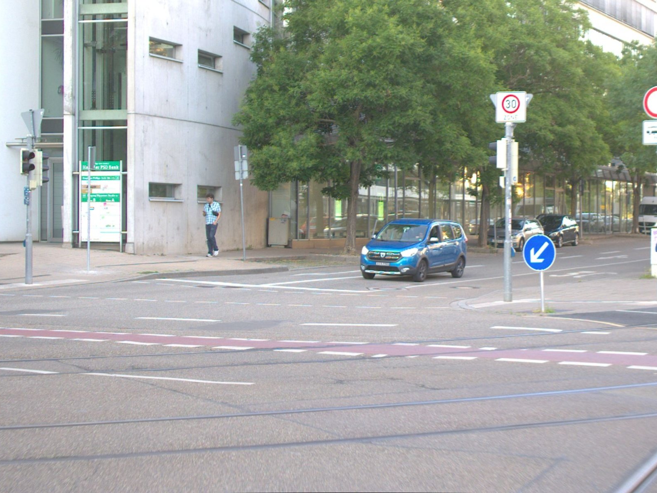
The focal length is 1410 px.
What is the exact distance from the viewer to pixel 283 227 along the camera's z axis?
53.0 m

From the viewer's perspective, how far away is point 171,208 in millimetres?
42635

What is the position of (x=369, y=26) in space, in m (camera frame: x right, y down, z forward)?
(1.22, -6.54, 42.09)

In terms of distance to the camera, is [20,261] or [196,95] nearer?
[20,261]

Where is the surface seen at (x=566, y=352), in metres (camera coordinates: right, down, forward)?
(2.99, 1.32, 17.64)

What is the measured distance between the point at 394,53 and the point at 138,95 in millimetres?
10125

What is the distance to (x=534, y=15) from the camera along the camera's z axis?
55762mm

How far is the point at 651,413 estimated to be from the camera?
38.8ft

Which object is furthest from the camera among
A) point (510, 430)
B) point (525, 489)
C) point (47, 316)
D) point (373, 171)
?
point (373, 171)

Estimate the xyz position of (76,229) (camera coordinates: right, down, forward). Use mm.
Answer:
(-7492, -487, 41978)

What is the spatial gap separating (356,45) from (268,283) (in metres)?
10.3

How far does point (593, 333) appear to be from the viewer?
2030cm

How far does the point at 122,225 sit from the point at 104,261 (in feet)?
18.1

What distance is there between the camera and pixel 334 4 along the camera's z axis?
45.4 metres

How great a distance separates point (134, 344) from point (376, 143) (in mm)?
26066

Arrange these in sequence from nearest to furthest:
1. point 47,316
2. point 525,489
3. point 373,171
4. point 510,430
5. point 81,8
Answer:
point 525,489 → point 510,430 → point 47,316 → point 81,8 → point 373,171

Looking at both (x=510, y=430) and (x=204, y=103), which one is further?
(x=204, y=103)

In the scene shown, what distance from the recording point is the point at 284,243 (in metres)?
53.0

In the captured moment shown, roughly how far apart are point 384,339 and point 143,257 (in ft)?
74.1

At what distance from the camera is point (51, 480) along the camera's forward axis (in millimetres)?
8709

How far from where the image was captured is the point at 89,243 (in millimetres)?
42245

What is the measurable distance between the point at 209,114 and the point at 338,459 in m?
36.0

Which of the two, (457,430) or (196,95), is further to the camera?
(196,95)
